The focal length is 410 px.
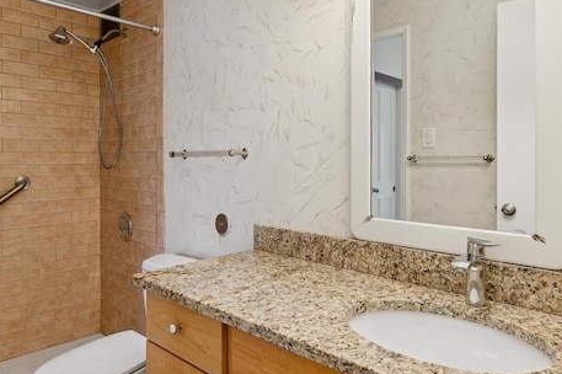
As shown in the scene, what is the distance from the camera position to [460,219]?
1197 mm

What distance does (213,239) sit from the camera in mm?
1940

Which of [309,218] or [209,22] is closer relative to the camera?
[309,218]

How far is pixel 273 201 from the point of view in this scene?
167 centimetres

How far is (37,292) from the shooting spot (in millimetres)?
2412

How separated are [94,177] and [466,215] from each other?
2.28m

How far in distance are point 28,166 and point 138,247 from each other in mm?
814

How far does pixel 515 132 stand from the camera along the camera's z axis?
1.11m

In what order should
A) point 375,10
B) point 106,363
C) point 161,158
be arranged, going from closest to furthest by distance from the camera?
point 375,10 < point 106,363 < point 161,158

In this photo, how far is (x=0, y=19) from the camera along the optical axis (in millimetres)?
2178

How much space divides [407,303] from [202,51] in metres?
1.46

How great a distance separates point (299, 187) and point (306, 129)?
22 centimetres

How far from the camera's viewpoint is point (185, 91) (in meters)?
2.06

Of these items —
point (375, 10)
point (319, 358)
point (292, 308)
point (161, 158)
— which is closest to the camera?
point (319, 358)

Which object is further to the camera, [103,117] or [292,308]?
[103,117]

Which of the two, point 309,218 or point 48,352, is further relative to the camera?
point 48,352

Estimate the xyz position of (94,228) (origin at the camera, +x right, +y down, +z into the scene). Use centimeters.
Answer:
(-124, 27, 267)

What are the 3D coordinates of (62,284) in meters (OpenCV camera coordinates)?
(-1.37, 0.61, 2.52)

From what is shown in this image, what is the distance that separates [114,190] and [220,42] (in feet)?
4.06

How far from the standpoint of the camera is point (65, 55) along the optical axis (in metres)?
2.47

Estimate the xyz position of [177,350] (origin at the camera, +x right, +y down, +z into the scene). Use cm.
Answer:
(-29, 45, 116)

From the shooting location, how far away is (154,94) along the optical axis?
87.6 inches

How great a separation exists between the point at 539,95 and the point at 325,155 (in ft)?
2.14
